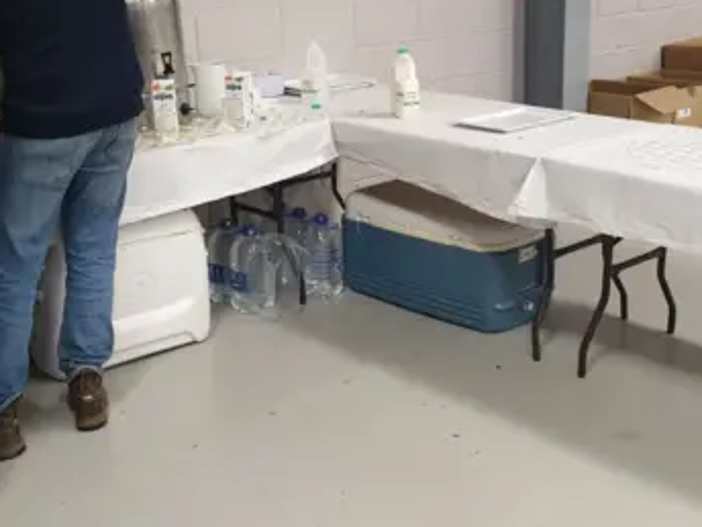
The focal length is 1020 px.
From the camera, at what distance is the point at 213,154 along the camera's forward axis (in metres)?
2.83

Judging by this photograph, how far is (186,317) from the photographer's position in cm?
302

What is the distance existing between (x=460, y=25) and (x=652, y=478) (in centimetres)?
257

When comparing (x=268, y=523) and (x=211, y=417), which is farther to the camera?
(x=211, y=417)

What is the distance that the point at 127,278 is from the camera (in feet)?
9.40

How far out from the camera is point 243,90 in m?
2.99

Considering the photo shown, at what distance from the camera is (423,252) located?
3.19 m

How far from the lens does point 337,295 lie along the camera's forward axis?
3.44 meters

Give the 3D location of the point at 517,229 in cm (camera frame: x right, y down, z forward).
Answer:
(50, -10, 303)

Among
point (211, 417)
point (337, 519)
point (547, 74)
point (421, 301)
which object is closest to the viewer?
point (337, 519)

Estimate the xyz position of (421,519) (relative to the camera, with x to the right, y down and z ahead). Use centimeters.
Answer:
(15, 54, 218)

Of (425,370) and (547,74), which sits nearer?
(425,370)

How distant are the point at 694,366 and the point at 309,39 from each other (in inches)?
73.9

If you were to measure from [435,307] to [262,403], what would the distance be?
0.74 metres

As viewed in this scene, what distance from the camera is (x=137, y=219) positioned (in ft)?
9.07

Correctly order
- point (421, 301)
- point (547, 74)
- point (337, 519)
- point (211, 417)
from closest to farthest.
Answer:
point (337, 519) → point (211, 417) → point (421, 301) → point (547, 74)

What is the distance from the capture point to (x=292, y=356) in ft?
9.80

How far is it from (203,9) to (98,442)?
5.31ft

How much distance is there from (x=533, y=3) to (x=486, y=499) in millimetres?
2946

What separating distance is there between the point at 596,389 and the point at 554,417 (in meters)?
0.21

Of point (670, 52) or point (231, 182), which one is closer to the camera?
point (231, 182)

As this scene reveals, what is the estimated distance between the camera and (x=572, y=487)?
7.46 ft

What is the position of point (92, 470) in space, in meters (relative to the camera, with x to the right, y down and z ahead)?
(-0.59, 0.47, 2.42)
